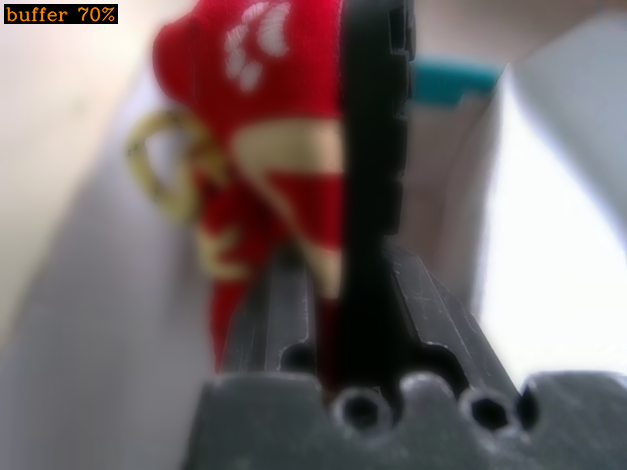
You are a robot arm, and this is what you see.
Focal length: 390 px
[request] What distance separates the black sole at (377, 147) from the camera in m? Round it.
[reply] Approximately 0.07 meters
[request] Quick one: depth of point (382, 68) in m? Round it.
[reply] Approximately 0.06 meters
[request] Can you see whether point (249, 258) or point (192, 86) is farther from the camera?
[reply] Point (249, 258)
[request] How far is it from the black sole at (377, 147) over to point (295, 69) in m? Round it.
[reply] Approximately 0.02 meters
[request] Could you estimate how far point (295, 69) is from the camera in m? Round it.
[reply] Approximately 0.06 meters
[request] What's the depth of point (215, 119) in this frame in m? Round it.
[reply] Approximately 0.08 meters
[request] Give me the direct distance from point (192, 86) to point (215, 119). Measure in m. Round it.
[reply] Approximately 0.01 meters
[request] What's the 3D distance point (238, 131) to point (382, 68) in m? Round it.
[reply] Approximately 0.03 meters
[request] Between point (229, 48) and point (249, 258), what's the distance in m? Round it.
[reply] Approximately 0.05 meters
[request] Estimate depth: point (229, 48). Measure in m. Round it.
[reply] Approximately 0.07 meters
